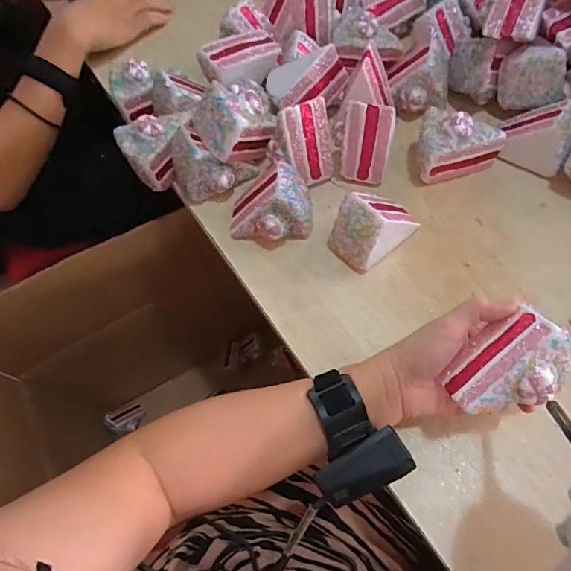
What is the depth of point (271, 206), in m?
0.417
